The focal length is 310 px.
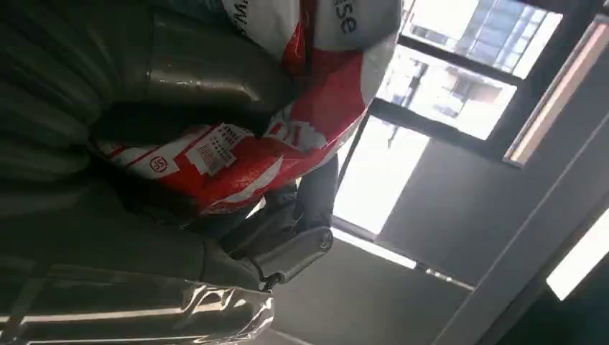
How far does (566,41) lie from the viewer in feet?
4.730

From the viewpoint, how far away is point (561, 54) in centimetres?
146.1

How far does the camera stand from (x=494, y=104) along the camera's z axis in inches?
65.31

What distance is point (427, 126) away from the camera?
1.786m

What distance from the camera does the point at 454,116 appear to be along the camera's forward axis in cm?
174.5

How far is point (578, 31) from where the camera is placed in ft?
4.628

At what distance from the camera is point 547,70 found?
1.501m

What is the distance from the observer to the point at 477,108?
169.3 centimetres
